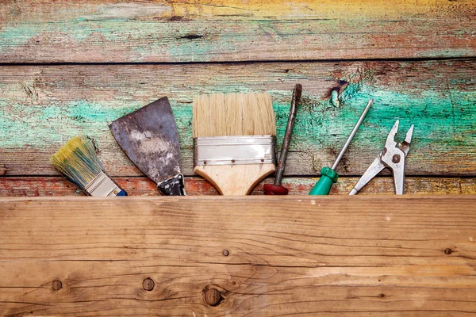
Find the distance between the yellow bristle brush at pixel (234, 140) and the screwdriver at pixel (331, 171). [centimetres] Straight line: 12.0 centimetres.
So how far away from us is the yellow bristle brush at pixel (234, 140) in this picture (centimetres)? It's about 88.0 centimetres away.
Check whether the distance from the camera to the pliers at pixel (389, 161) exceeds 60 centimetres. yes
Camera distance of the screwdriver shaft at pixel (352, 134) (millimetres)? 902 millimetres from the camera.
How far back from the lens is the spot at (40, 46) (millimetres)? 958 millimetres.
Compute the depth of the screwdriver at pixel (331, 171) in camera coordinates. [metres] The screwdriver at pixel (331, 171) sits about 0.874 metres away.
